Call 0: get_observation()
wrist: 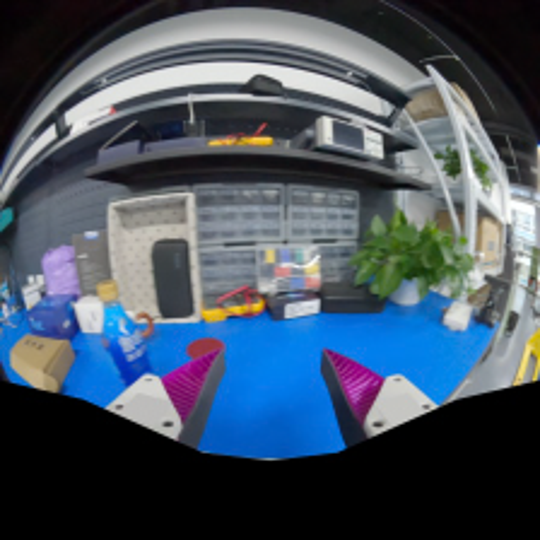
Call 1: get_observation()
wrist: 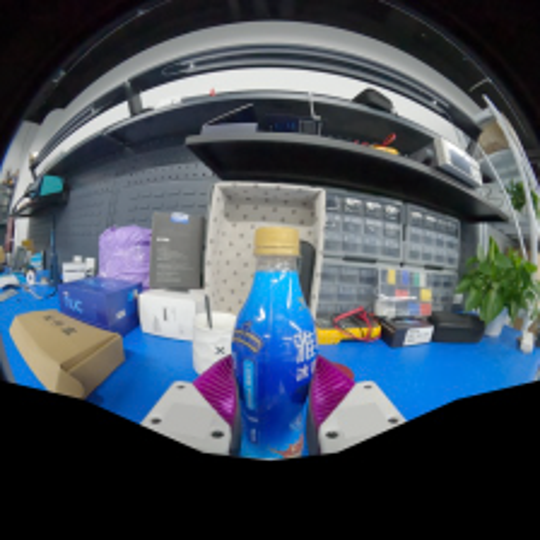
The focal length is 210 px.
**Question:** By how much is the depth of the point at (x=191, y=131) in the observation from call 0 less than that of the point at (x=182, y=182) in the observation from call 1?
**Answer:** 0.154 metres.

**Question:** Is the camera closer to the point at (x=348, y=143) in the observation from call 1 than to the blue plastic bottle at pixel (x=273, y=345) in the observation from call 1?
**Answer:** Nope.

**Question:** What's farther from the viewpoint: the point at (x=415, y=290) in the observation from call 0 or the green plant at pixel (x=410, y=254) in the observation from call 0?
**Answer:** The point at (x=415, y=290) in the observation from call 0.

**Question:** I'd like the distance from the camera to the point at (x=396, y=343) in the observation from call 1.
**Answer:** 0.422 metres.

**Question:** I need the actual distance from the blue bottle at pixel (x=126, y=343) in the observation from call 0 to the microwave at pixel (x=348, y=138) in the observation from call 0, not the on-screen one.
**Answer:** 0.637 metres.

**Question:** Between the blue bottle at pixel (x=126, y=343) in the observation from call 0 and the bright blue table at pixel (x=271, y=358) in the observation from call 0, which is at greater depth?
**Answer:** The bright blue table.

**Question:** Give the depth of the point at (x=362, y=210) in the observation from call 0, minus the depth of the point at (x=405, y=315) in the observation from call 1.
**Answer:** 0.412 metres.

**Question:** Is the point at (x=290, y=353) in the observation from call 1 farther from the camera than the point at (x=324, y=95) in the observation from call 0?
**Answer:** Nope.

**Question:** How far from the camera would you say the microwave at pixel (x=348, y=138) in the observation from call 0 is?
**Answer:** 0.455 metres.

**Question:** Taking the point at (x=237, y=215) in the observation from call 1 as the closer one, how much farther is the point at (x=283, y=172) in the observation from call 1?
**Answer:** 0.086 metres.

